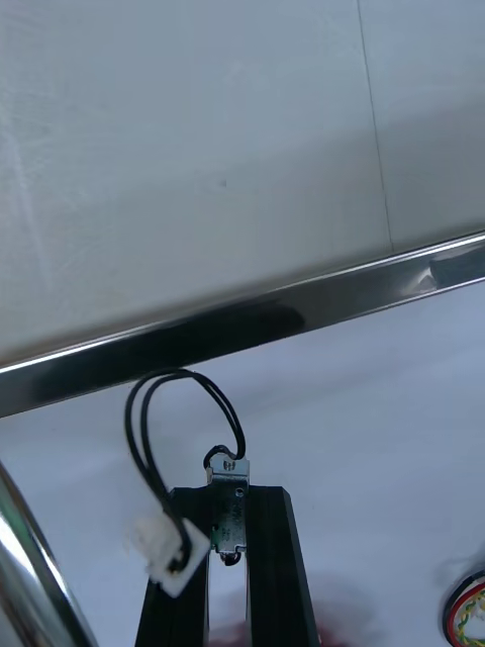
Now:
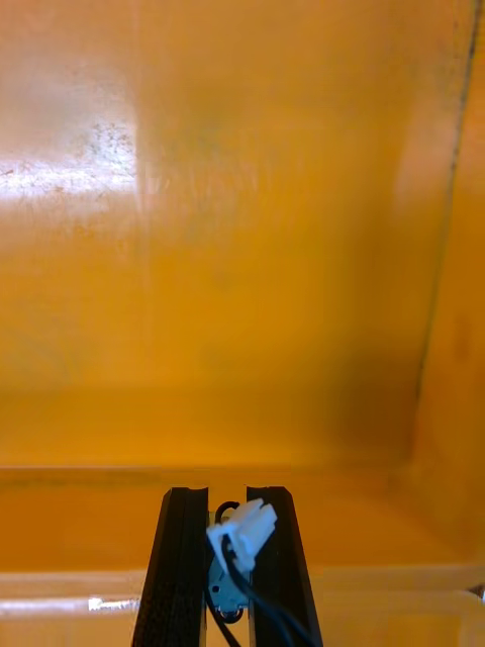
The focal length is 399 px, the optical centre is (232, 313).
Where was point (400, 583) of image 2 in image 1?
out of view
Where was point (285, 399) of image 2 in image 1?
out of view
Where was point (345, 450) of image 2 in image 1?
out of view
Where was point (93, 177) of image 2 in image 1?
out of view
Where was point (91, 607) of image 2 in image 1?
out of view
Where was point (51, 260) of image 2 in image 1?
out of view
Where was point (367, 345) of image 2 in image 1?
out of view
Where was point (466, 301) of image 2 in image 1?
out of view
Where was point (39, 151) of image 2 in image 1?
out of view
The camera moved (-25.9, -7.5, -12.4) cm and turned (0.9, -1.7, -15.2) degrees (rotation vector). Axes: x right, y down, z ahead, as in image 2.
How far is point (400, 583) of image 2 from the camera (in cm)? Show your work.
Match in image 1: out of view, so can't triangulate
Depth ≈ 18.5 cm
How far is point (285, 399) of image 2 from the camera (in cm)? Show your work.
Match in image 1: out of view, so can't triangulate
Depth ≈ 22.7 cm
